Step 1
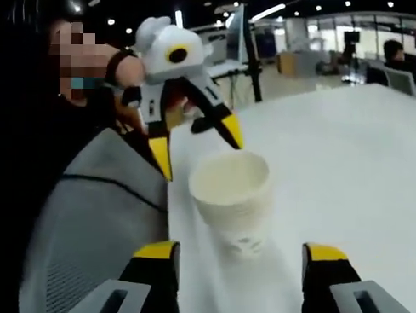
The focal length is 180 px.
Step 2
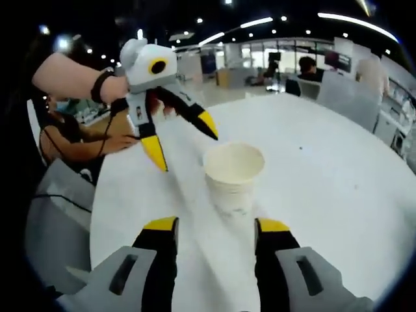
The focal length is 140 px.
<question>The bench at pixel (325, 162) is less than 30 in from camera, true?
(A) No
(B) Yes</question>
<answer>(B) Yes</answer>
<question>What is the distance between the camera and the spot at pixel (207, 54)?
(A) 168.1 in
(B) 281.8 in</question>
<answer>(A) 168.1 in</answer>
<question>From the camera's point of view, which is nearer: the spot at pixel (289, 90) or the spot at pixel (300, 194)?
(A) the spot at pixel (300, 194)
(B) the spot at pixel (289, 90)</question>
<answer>(A) the spot at pixel (300, 194)</answer>
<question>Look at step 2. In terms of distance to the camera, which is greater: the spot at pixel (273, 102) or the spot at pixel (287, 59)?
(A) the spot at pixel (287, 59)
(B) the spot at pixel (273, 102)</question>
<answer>(A) the spot at pixel (287, 59)</answer>
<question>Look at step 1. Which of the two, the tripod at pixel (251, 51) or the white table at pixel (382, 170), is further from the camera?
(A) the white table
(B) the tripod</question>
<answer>(B) the tripod</answer>
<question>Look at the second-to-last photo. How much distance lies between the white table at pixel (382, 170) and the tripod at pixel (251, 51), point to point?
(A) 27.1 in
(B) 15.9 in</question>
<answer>(A) 27.1 in</answer>
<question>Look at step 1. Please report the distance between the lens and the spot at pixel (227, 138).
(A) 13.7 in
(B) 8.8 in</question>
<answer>(B) 8.8 in</answer>
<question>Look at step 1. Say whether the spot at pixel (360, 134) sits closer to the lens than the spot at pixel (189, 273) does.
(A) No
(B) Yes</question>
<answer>(A) No</answer>
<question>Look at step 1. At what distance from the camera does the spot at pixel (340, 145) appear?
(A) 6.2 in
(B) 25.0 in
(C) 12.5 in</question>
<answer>(C) 12.5 in</answer>
